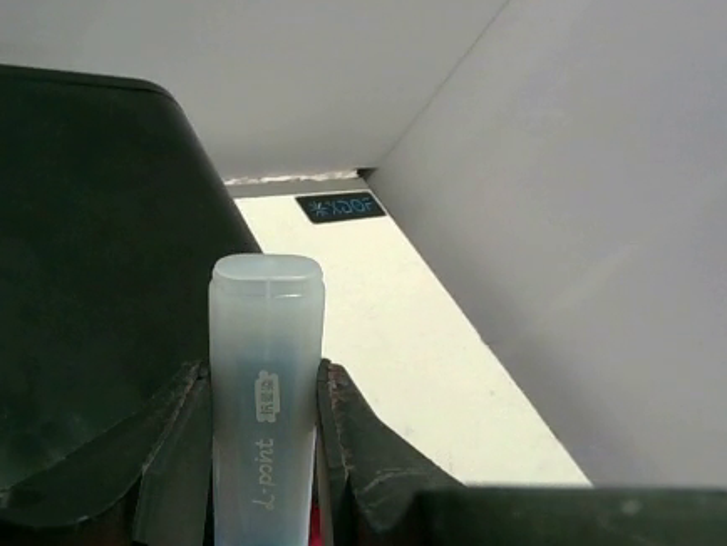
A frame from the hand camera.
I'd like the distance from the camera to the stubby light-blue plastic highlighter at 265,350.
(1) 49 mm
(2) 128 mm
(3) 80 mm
(2) 128 mm
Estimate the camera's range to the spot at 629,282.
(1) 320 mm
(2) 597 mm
(2) 597 mm
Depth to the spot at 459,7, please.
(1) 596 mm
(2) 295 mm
(1) 596 mm
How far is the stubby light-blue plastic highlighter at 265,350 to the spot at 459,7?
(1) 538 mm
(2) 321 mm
(1) 538 mm
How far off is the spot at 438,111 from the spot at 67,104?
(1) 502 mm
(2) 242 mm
(1) 502 mm
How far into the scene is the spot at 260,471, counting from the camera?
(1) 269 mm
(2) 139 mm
(2) 139 mm
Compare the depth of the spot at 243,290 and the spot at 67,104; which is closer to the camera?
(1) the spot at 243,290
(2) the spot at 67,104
(1) the spot at 243,290
